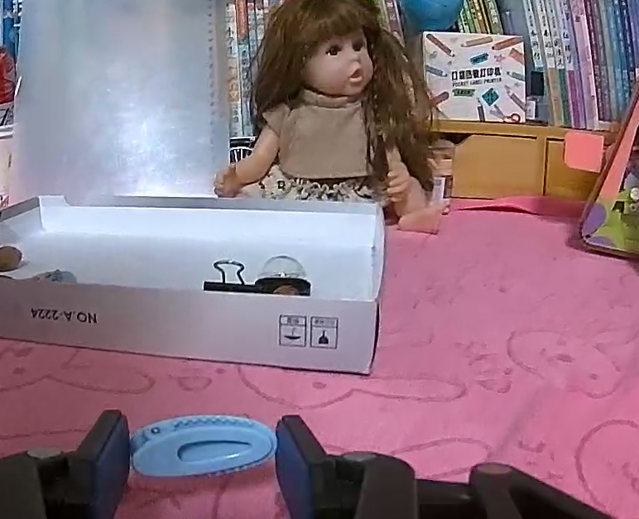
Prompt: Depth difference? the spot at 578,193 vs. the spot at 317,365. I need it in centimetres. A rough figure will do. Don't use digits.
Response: Thirty-seven centimetres

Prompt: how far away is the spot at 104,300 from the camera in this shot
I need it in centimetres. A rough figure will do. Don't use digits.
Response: Twenty-eight centimetres

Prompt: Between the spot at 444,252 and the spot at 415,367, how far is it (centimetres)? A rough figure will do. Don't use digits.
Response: Twenty-one centimetres

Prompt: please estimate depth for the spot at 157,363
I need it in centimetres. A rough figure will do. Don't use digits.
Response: Twenty-eight centimetres

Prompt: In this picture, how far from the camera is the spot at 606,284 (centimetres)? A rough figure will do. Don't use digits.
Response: Forty-two centimetres

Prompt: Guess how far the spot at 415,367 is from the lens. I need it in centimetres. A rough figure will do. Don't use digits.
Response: Twenty-nine centimetres

